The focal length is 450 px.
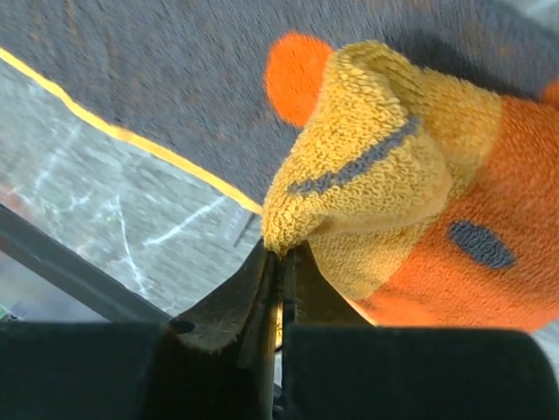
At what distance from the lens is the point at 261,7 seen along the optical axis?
0.445ft

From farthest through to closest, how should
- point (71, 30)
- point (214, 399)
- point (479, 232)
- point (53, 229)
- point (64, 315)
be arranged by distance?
point (64, 315) → point (53, 229) → point (71, 30) → point (479, 232) → point (214, 399)

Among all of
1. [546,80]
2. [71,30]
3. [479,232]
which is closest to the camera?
[546,80]

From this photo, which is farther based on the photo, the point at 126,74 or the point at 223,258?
the point at 223,258

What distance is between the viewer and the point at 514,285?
138 millimetres

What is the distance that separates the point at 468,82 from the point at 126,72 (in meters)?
0.138

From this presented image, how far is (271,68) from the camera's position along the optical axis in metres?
0.151

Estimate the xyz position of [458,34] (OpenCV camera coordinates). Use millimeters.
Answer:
(47, -45, 112)

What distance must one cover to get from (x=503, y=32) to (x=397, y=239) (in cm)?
6.8

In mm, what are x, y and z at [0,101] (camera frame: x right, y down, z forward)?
(-164, -64, 266)

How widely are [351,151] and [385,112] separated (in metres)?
0.013

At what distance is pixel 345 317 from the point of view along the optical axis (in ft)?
0.267

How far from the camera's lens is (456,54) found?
0.116 meters

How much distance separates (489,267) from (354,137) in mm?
63

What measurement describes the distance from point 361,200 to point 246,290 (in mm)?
42

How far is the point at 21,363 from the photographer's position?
3.4cm

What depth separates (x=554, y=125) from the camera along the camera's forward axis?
4.23 inches

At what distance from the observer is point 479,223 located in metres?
0.129

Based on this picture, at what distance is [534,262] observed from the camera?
0.424 ft

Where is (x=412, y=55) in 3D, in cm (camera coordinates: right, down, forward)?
(3.7, -4.3, 12.2)

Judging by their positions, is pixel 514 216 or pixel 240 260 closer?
pixel 514 216

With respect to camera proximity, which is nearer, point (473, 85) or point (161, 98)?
point (473, 85)

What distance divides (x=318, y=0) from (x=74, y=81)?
12.9cm
